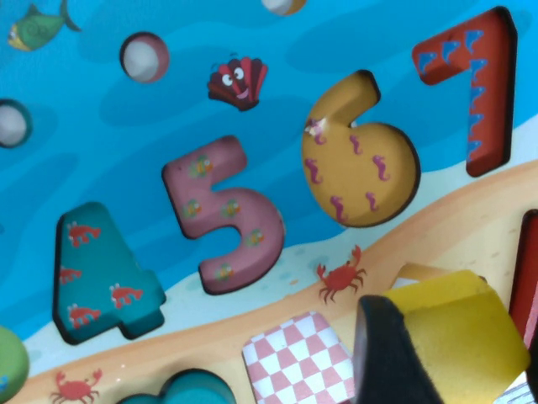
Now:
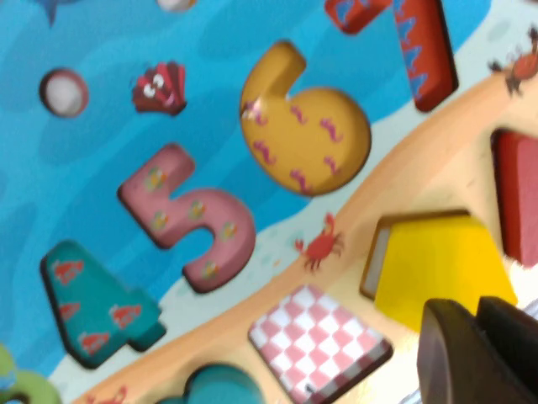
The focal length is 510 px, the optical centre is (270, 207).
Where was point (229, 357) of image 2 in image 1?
[217, 367]
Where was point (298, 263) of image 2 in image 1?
[314, 288]
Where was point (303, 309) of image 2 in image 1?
[302, 336]
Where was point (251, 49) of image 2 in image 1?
[333, 71]
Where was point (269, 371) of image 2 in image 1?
[251, 392]
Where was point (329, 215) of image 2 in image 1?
[356, 249]
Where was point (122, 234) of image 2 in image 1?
[152, 211]
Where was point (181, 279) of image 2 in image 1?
[196, 274]
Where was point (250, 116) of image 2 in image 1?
[311, 133]
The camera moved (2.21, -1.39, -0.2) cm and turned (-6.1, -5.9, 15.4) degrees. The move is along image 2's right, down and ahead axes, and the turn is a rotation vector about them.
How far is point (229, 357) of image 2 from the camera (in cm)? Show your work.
Match in image 1: (217, 367)
Lens distortion: small
Without the rotation = (217, 367) rotated by (6.1, 5.9, -15.4) degrees = (306, 311)
Parallax in x = 306 - 229 = 77 px
Pixels from centre = 306 - 270 = 36 px
Depth = (focal length · move right - pixels from centre · move ahead) / parallax = (510 · 2.21 - 36 · (-0.2)) / 77 = (1127.1 - (-7.2)) / 77 = 1134.3 / 77 = 14.7 cm
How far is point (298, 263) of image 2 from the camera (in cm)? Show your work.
Match in image 1: (314, 288)
Lens distortion: small
Without the rotation = (314, 288) rotated by (6.1, 5.9, -15.4) degrees = (379, 213)
Parallax in x = 379 - 298 = 81 px
Pixels from centre = 379 - 270 = 109 px
Depth = (focal length · move right - pixels from centre · move ahead) / parallax = (510 · 2.21 - 109 · (-0.2)) / 81 = (1127.1 - (-21.8)) / 81 = 1148.9 / 81 = 14.2 cm
